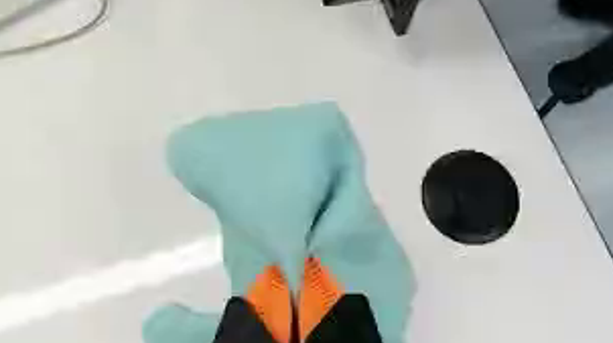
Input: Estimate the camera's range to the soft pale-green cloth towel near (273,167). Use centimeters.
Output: approx. 20.6 centimeters
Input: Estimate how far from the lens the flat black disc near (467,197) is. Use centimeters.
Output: approx. 44.7 centimeters
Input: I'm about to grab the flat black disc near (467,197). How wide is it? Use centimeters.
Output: approx. 9.0 centimeters
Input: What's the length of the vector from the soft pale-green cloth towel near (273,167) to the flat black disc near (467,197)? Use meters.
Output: approx. 0.296 meters
